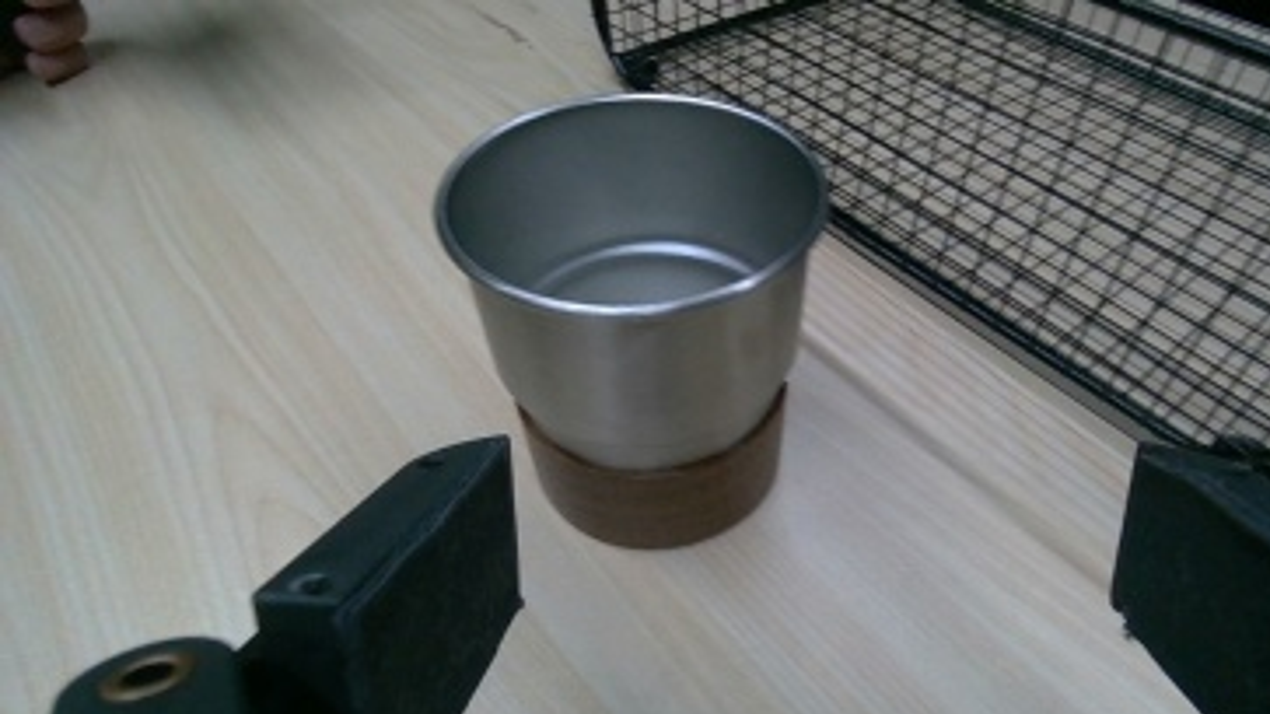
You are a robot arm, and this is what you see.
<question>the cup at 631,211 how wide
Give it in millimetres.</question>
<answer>Approx. 68 mm.</answer>
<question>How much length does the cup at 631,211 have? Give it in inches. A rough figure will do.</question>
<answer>Approx. 4 in.</answer>
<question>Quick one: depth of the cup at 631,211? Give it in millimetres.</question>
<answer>Approx. 198 mm.</answer>
